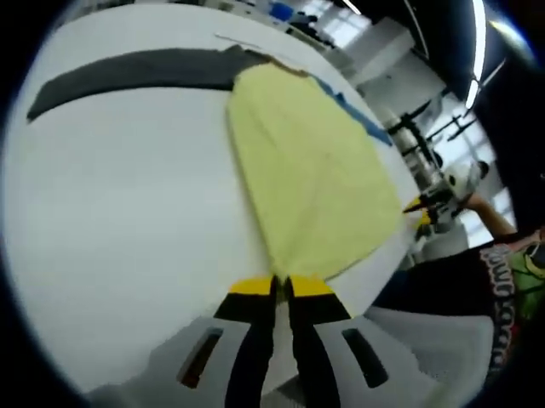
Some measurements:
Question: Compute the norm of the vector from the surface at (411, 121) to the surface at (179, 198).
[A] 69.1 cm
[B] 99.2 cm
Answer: B

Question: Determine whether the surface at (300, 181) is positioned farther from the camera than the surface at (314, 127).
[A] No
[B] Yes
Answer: A

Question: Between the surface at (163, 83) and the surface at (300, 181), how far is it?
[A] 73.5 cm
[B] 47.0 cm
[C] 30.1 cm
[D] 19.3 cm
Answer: D

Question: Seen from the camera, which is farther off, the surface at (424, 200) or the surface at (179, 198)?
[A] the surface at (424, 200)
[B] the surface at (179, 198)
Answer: A

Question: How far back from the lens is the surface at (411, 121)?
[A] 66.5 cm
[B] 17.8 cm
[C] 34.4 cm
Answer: A

